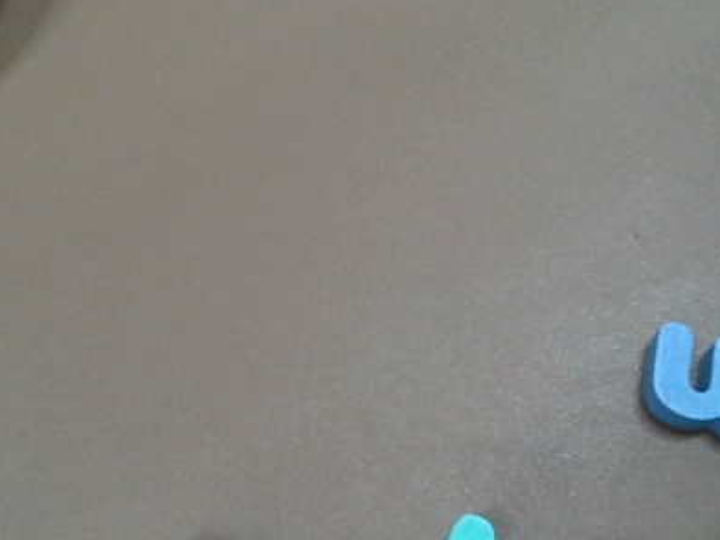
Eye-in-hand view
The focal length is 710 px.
What's the range from the camera to the point at [236, 230]?
Answer:
around 199 millimetres
Check which of the point at [603, 89] and the point at [531, 371] is farther from the camera.
Answer:
the point at [603, 89]
Tell me if the point at [667, 414] is farther away than the point at [61, 195]. True or false?
Answer:
false
Distance from camera to the point at [37, 283]: does it exceed 95 millimetres? True or false?
Answer:
true
how far away is the point at [667, 414] from the point at [24, 447]
Answer:
around 155 millimetres
depth of the point at [24, 447]
Answer:
around 172 millimetres
